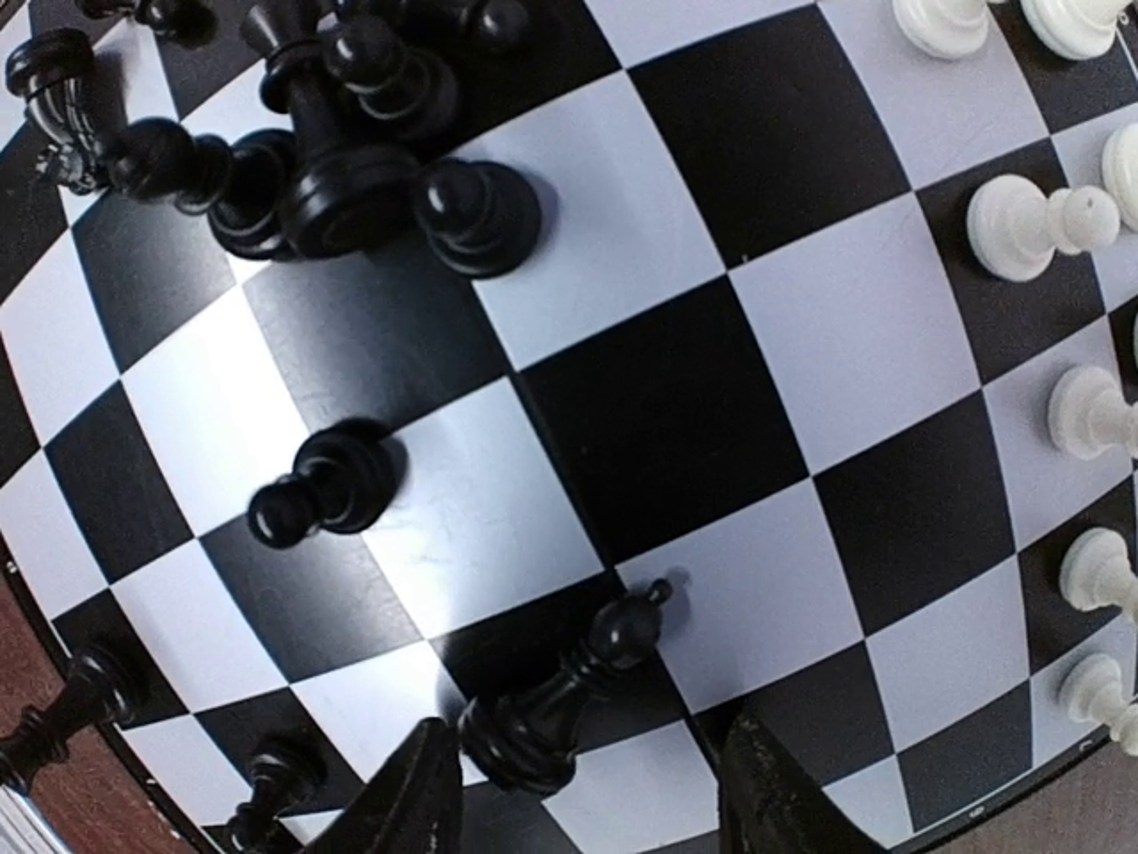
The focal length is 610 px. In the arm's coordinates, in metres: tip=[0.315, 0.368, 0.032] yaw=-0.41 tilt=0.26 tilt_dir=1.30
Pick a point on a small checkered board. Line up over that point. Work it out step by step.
Small checkered board: pixel (712, 374)
Going straight down, the gripper lands at: (587, 746)
Error right in the image ≈ 0.018 m
Error up in the image ≈ 0.062 m
Image right, in the arm's axes = (cos(yaw), sin(yaw)) = (cos(-0.41), sin(-0.41)) = (0.917, -0.399)
Image up, in the arm's axes = (-sin(yaw), cos(yaw)) = (0.399, 0.917)
Move = error right * image right + error up * image up = 0.018 * (0.917, -0.399) + 0.062 * (0.399, 0.917) = (0.041, 0.050) m
Goal = tip + move = (0.315, 0.368) + (0.041, 0.050) = (0.356, 0.418) m
Length of the move = sqrt(0.041^2 + 0.050^2) = 0.065 m
Lined up already (within 0.02 m)? 0.065 >= 0.02, so no
